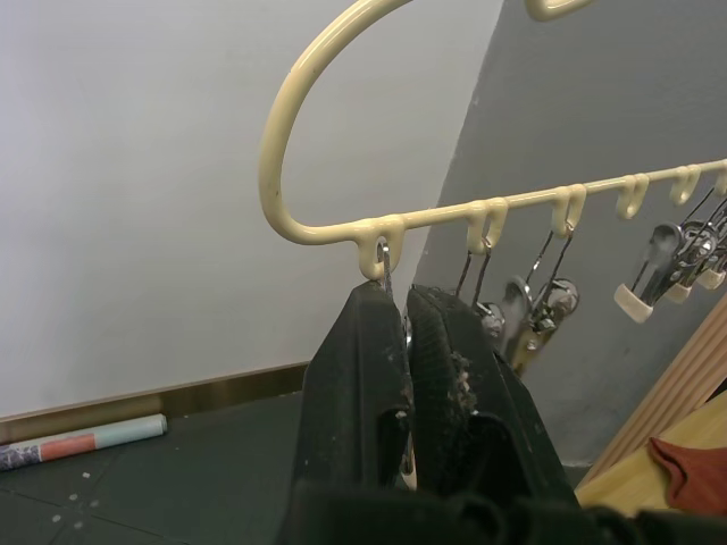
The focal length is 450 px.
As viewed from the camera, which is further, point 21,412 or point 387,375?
point 21,412

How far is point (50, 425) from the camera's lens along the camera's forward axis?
88.5 cm

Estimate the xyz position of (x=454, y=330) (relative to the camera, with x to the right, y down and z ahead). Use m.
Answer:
(0.015, 0.010, 0.075)

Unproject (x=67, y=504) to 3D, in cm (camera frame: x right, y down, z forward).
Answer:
(-56.6, 44.4, 83.5)

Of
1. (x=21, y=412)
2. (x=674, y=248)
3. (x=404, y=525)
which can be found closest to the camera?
(x=404, y=525)

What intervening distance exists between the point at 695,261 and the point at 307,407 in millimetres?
219

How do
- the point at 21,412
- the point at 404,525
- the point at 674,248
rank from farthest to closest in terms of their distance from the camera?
the point at 21,412 → the point at 674,248 → the point at 404,525

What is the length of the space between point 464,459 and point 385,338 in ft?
0.07

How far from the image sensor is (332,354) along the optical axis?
0.235 ft

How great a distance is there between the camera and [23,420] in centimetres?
85.4

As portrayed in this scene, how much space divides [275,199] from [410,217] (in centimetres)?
3.5

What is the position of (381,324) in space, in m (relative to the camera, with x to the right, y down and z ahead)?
(0.003, 0.009, 0.076)

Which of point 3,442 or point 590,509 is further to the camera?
point 3,442

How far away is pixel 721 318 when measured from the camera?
50.2 cm

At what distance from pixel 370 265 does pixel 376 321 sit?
30mm

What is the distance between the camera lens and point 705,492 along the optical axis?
35.8cm

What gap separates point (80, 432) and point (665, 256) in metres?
1.06

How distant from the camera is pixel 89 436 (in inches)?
35.50

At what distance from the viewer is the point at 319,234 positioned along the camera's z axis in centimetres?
9.6

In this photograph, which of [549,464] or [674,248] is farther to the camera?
[674,248]

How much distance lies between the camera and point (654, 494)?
352 mm

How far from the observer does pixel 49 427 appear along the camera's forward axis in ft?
2.91

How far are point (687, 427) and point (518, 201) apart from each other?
0.41 m
